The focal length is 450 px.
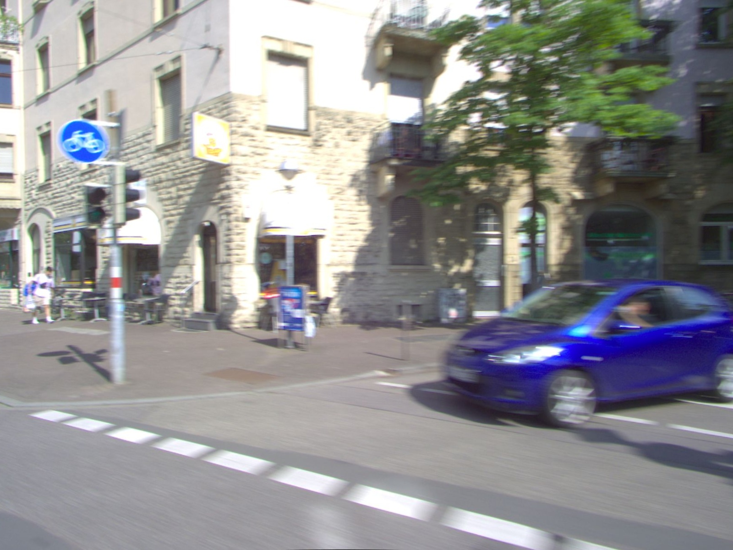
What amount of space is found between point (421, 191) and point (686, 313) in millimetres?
7448

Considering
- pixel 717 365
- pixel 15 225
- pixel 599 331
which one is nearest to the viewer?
pixel 599 331

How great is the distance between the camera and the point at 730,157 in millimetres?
12884

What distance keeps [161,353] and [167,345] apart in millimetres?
663

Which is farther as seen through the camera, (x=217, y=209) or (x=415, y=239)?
(x=415, y=239)

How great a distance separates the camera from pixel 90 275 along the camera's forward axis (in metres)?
16.6

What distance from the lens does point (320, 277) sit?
12.5 m

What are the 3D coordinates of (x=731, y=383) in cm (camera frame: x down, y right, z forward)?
(123, 430, 555)

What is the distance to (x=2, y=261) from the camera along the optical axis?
21.0 meters

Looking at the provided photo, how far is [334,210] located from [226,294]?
3721 mm

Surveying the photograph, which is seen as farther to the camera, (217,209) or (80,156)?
(217,209)

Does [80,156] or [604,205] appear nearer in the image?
[80,156]

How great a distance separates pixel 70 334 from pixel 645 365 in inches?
458

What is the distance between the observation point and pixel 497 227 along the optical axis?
15.2m

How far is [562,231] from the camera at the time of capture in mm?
15116

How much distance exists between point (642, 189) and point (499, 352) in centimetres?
1387

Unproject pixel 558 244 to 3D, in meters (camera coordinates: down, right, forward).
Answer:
(-0.94, 6.23, 15.06)

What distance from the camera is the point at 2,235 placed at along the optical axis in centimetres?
2005

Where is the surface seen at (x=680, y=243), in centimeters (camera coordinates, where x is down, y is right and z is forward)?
(-102, 1049, 1576)

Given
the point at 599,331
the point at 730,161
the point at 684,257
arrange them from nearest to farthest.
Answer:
the point at 599,331, the point at 730,161, the point at 684,257

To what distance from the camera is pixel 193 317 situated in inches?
466

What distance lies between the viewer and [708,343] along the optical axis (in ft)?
17.4

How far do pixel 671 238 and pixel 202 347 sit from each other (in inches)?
605
